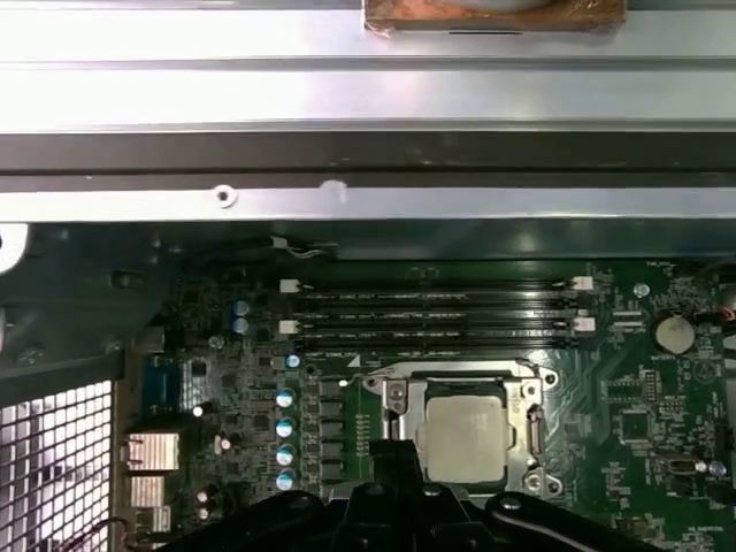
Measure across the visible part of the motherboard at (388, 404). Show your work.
Actual size ~ 30.4 cm
Endpoints: (146, 404), (728, 406)
Size in pixels = sqrt((728 - 146)**2 + (406 - 404)**2) = 582 px
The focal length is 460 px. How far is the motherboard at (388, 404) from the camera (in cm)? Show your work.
Depth = focal length * actual size / size in pixels = 460 * 30.4 / 582 = 24.0 cm
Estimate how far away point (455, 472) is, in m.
0.228
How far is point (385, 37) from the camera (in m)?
0.275
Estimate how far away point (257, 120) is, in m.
0.273
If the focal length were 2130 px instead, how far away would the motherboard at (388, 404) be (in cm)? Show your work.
Depth = focal length * actual size / size in pixels = 2130 * 30.4 / 582 = 111.3 cm
